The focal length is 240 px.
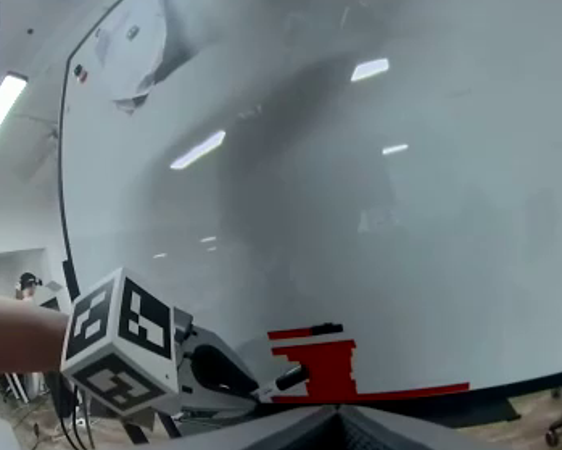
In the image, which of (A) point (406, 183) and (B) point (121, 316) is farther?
(A) point (406, 183)

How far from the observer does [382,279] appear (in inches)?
8.76

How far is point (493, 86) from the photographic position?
18.2 centimetres

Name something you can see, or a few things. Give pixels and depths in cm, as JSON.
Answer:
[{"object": "red drawing", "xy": [335, 366], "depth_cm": 23.7}]

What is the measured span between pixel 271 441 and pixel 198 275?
28.6cm

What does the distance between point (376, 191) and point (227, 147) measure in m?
0.184

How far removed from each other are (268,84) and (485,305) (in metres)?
0.340

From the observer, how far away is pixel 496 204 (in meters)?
0.178

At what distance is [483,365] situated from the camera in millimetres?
165

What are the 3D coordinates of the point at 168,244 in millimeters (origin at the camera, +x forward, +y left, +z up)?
(351, 163, -23)

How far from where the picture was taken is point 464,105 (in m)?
0.195

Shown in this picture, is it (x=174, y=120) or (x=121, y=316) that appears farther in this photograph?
(x=174, y=120)

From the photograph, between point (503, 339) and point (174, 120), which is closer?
point (503, 339)

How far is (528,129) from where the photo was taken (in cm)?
16.5

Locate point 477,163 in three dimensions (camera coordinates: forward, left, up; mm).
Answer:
(188, -180, 69)

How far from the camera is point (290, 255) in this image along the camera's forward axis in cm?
26.7

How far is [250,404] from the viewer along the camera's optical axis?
221mm

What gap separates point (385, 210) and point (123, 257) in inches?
16.57
